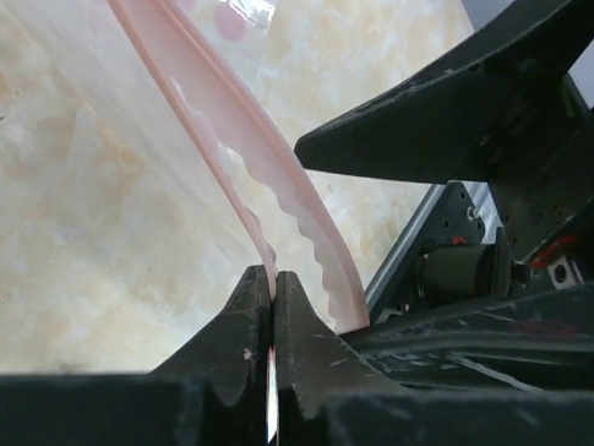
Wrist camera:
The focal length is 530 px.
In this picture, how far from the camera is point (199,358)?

84 mm

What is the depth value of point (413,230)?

469 mm

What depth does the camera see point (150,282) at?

304 mm

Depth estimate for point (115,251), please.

290 mm

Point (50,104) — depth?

267 mm

